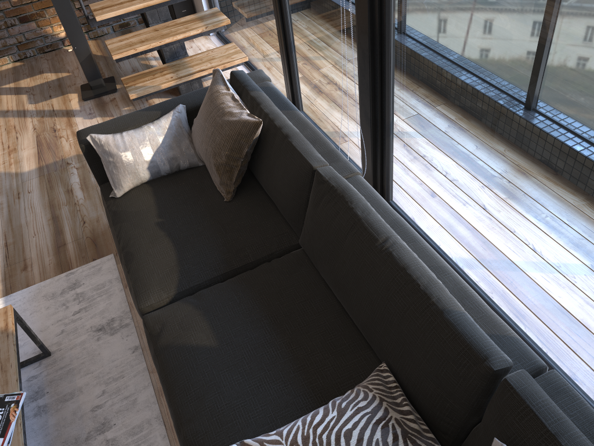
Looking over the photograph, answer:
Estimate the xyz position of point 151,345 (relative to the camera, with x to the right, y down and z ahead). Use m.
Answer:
(-0.52, 0.41, 1.85)

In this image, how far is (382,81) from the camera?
2.21 metres

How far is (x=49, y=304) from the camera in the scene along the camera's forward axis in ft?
8.13

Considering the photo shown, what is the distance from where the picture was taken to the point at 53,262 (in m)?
2.69

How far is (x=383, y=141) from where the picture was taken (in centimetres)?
242

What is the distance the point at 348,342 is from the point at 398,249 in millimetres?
375

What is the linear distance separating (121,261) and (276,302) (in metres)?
0.76

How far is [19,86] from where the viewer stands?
13.9 feet

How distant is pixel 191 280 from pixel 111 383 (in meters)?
0.57

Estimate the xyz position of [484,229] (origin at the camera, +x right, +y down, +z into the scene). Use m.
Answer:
(0.72, -0.01, 1.98)

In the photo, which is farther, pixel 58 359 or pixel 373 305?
pixel 58 359

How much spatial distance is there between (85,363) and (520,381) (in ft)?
5.80

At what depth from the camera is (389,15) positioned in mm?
1993

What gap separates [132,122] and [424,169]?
1387 mm

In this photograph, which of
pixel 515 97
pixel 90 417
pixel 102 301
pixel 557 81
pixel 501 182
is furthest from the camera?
pixel 102 301

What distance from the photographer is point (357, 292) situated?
1.66 metres

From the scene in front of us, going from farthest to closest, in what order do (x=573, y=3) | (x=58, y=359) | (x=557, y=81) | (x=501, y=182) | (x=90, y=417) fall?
(x=58, y=359) → (x=90, y=417) → (x=501, y=182) → (x=557, y=81) → (x=573, y=3)

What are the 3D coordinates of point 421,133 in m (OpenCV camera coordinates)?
(0.51, -0.40, 2.12)

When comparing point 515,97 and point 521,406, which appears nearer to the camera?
point 521,406

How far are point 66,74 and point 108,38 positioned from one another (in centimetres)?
67

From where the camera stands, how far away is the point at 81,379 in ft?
7.08

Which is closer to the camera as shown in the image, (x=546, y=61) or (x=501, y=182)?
(x=546, y=61)

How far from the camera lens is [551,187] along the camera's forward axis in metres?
1.56
